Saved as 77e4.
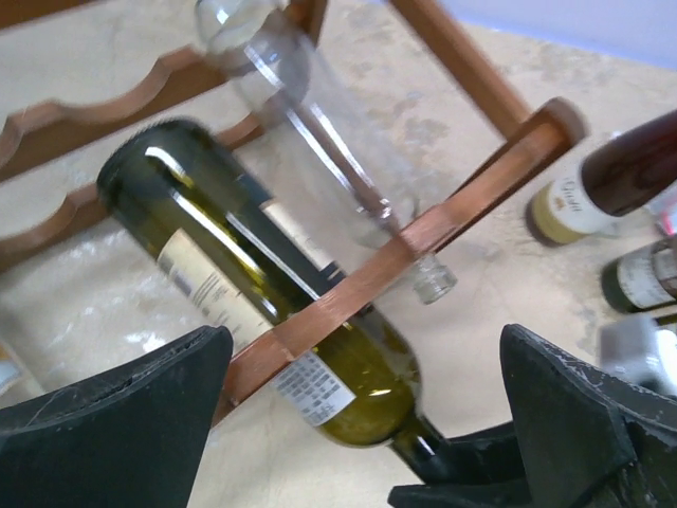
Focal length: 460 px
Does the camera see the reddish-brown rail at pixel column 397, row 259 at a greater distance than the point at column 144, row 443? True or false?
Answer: true
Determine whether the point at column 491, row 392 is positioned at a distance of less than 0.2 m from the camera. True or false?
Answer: false
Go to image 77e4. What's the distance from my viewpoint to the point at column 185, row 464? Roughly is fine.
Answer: 0.12 m
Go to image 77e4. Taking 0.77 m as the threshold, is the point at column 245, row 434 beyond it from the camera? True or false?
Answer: false
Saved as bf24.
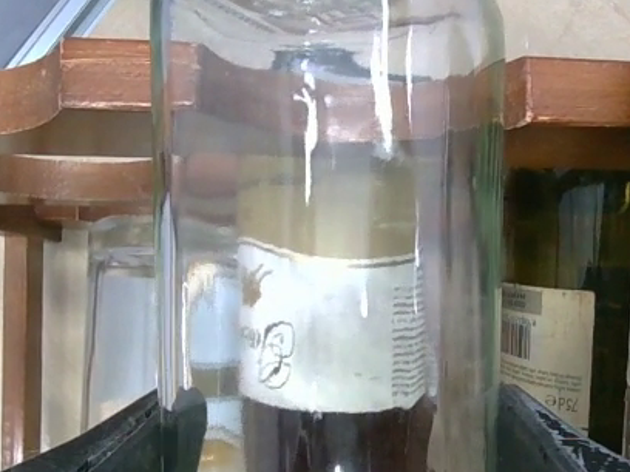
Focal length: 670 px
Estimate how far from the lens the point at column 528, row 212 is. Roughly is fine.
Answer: 0.22 m
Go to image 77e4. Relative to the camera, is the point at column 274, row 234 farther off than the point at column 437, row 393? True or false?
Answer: false
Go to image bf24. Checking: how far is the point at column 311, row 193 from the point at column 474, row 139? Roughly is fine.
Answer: 0.03 m
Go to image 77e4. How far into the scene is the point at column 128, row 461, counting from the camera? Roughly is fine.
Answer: 0.09 m
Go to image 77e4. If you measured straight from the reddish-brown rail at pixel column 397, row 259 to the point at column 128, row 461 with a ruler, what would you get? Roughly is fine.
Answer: 0.13 m
